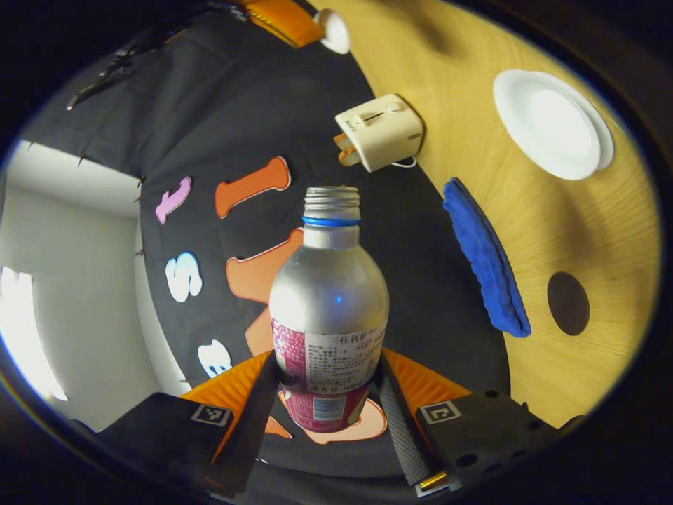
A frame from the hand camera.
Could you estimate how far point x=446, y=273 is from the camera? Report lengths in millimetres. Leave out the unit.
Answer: 479
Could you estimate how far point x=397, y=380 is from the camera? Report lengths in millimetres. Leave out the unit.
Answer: 93
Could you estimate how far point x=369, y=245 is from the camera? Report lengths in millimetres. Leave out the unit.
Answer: 551
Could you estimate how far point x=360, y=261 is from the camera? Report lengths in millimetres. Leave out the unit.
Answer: 99
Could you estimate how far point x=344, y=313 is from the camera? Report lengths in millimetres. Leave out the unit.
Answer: 87
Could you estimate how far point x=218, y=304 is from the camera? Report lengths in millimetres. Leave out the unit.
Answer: 642
